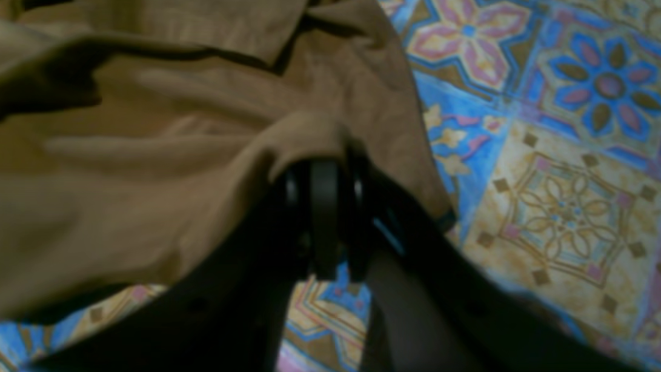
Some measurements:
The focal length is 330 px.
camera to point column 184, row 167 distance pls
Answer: 17.6 centimetres.
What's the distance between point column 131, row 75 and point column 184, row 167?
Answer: 6.5 centimetres.
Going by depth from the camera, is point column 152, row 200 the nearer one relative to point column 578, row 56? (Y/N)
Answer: Y.
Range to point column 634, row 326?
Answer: 16.3 centimetres.
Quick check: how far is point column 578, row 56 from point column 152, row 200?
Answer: 26.7 centimetres.
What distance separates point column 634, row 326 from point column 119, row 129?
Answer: 29.2 centimetres.
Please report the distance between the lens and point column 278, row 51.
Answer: 19.0 centimetres.
